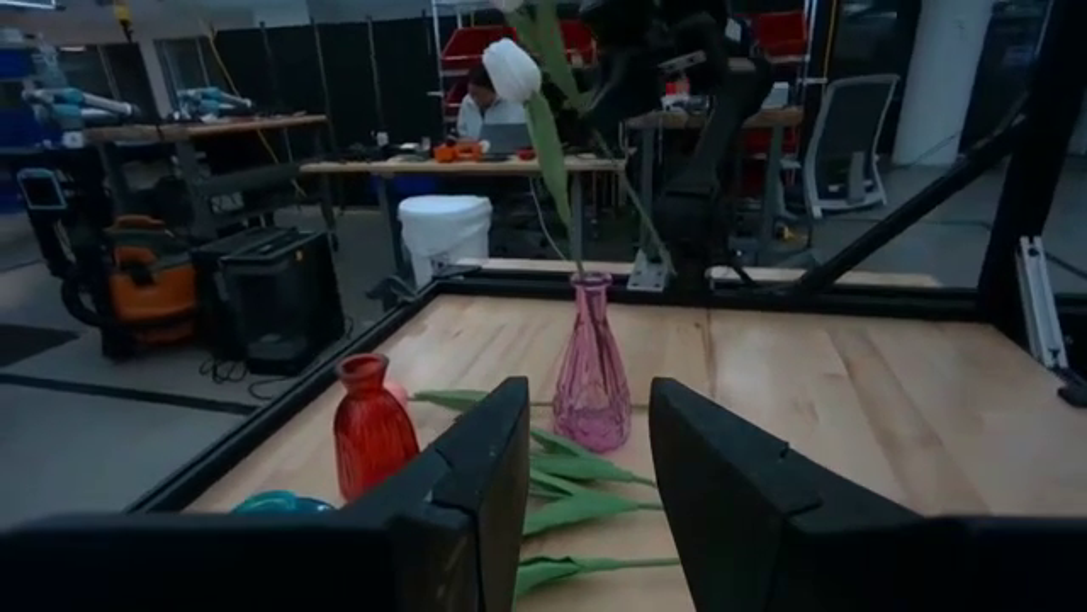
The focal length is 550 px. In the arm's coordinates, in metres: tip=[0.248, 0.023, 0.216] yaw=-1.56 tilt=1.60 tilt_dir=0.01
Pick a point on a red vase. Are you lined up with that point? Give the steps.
Red vase: pixel (371, 425)
Spot straight below the gripper: below the image
Error right in the image ≈ -0.136 m
Error up in the image ≈ 0.246 m
Image right, in the arm's axes = (cos(yaw), sin(yaw)) = (cos(-1.56), sin(-1.56)) = (0.011, -1.000)
Image up, in the arm's axes = (-sin(yaw), cos(yaw)) = (1.000, 0.011)
Move = error right × image right + error up × image up = -0.136 × (0.011, -1.000) + 0.246 × (1.000, 0.011) = (0.245, 0.139) m
New position = tip + move = (0.248, 0.023) + (0.245, 0.139) = (0.493, 0.162) m
Length of the move = √(0.245² + 0.139²) = 0.282 m
Lined up (within 0.02 m)? 0.282 ≥ 0.02, so no
